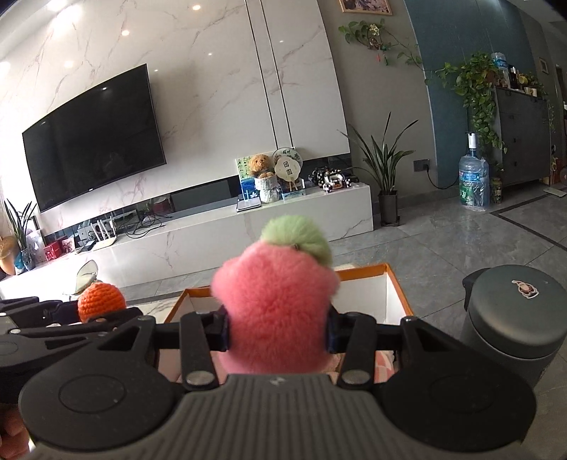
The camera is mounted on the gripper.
### Checking: how far is the surface at <76, 148> from my camera right now (feet)? Leave out the unit.
4.3

### Checking: how far is the surface at <102, 111> from my camera right now (feet)? Leave out the unit.
4.2

### Checking: how far is the surface at <267, 17> from my camera right now (feet)? Leave out the unit.
4.3

### Checking: how far is the surface at <421, 229> from my camera right now (feet)? Leave out the unit.
5.0

